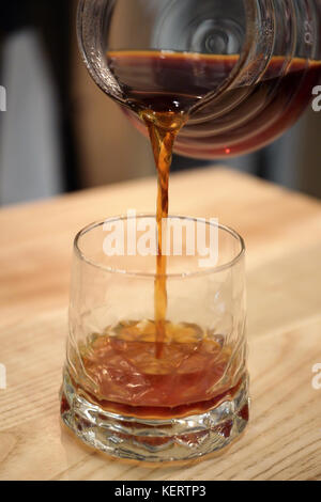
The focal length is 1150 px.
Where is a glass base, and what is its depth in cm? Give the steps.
Location: (155, 430)
Edge pixels: (65, 424), (243, 428)
Apparent size = √((243 − 65)² + (428 − 424)²) = 178 px
Real size ≈ 8.0 cm
Distance from the camera = focal length × real size ÷ apparent size = 1150 × 8.0 ÷ 178 = 51.7 cm
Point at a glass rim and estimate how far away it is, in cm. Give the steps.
Location: (153, 273)
Edge pixels: (74, 244), (243, 252)
Apparent size = √((243 − 74)² + (252 − 244)²) = 169 px
Real size ≈ 7.5 cm
Distance from the camera = focal length × real size ÷ apparent size = 1150 × 7.5 ÷ 169 = 51.0 cm
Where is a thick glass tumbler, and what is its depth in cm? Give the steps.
Location: (130, 346)
Edge pixels: (153, 216), (153, 459)
Apparent size = 459 − 216 = 243 px
Real size ≈ 11.0 cm
Distance from the camera = focal length × real size ÷ apparent size = 1150 × 11.0 ÷ 243 = 52.1 cm
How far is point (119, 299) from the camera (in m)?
0.52
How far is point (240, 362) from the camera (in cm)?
52.8
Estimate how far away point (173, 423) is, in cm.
50.7
